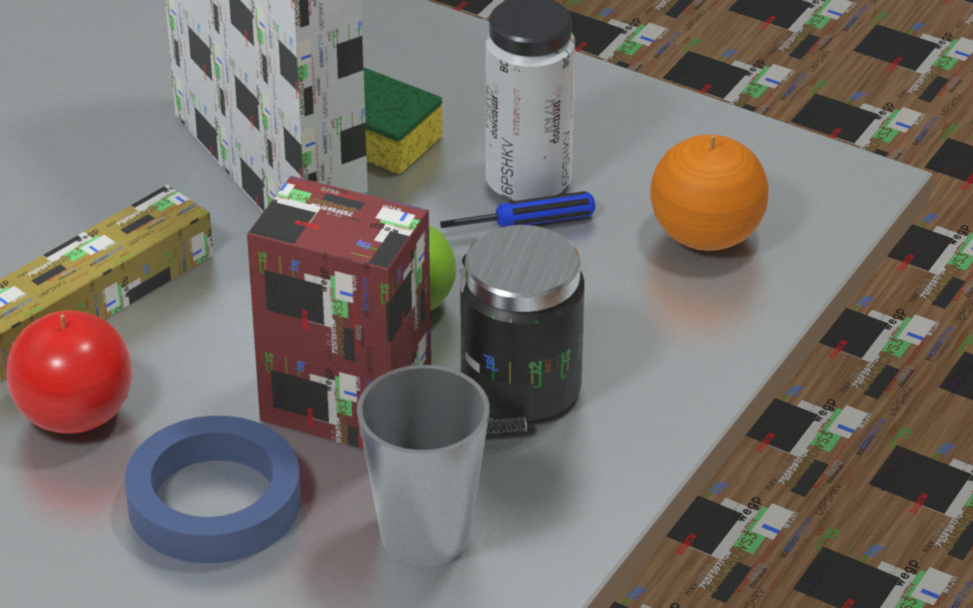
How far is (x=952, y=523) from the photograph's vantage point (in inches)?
112.53

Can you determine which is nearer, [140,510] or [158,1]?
[140,510]

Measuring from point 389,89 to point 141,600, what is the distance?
1.643 ft

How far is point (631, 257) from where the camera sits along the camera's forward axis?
1.919 metres

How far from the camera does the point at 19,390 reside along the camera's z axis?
1.743m

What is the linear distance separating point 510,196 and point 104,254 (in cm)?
29.5

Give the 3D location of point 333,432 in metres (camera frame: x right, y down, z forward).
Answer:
(-0.098, 0.082, 1.768)

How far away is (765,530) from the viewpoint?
2850 millimetres

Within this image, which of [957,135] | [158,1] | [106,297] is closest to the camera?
[106,297]

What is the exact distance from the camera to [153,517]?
1686 mm

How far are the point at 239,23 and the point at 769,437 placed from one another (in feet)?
4.039

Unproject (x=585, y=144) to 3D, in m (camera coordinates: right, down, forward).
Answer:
(0.073, -0.116, 2.019)

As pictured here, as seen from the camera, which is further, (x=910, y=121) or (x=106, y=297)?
(x=910, y=121)

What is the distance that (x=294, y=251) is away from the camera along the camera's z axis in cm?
168.3

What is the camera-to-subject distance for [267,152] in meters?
1.908

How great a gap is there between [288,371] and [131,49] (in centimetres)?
45.7

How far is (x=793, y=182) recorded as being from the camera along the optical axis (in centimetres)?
198.5

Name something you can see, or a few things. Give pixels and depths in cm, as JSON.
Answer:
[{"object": "jar", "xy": [529, 99], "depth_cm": 190.1}, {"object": "box", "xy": [335, 302], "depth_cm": 169.6}]
